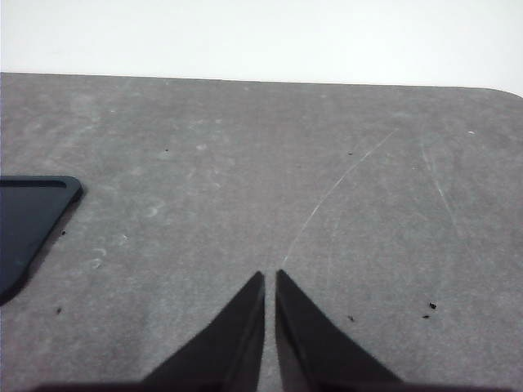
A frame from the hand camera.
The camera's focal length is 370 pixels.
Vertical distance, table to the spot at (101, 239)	0.000 meters.
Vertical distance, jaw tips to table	0.116 meters.
